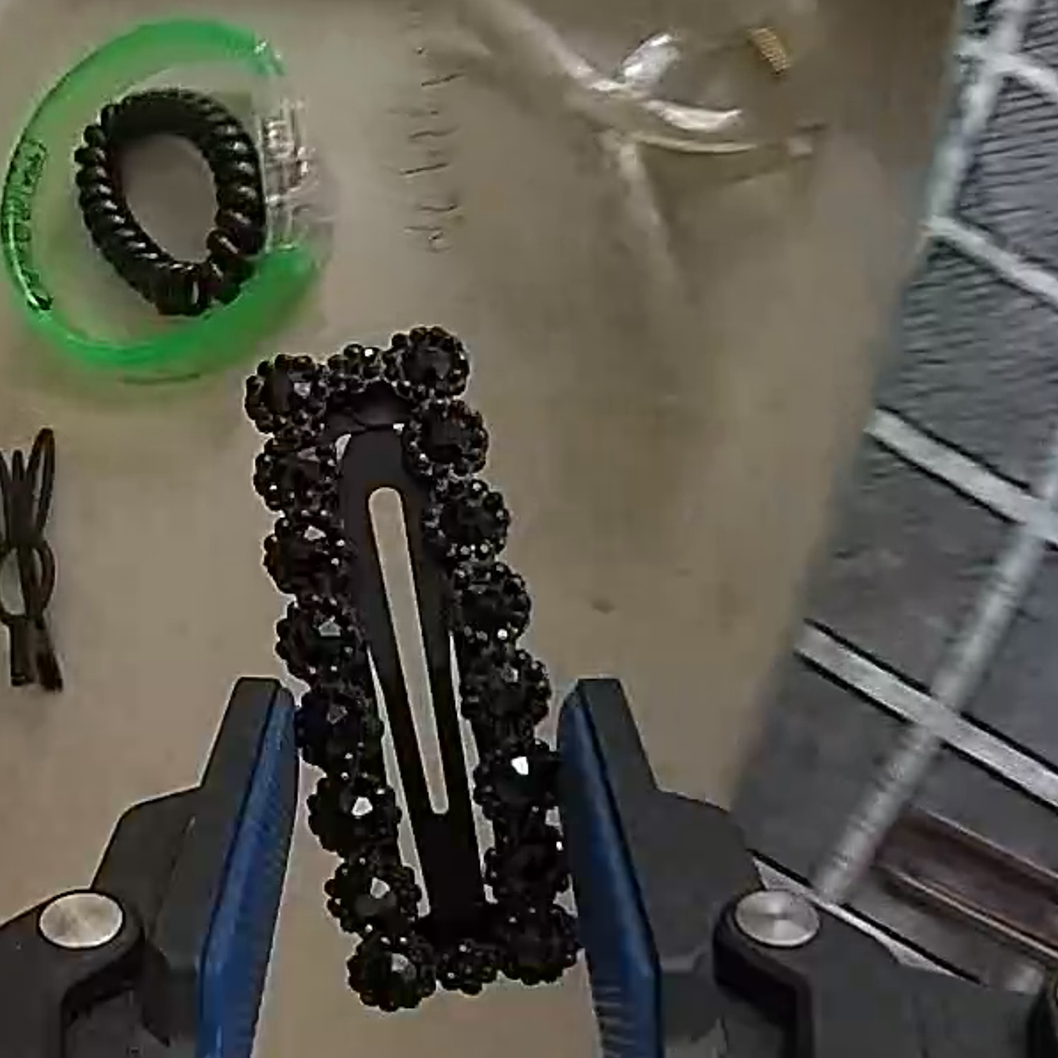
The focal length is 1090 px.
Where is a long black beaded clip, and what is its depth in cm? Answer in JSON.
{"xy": [365, 420], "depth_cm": 13.0}
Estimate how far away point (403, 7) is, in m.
0.222
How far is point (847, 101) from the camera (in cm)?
18.8
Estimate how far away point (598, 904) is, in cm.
8.7
